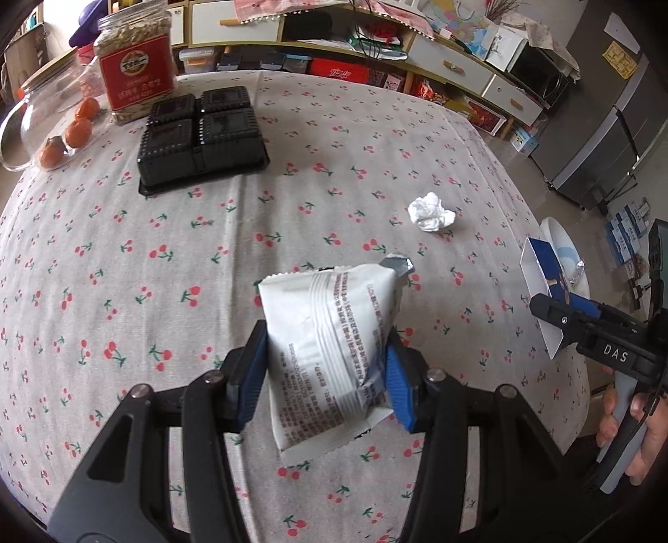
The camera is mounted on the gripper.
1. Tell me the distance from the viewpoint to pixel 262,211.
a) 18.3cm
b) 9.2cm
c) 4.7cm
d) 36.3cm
a
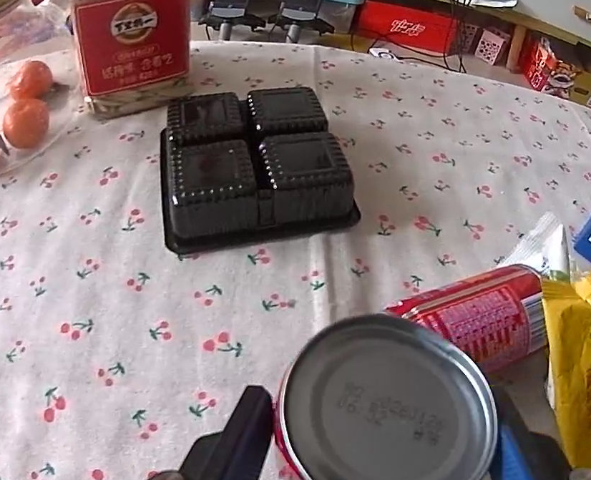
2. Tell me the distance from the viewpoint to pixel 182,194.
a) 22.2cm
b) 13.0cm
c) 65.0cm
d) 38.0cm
a
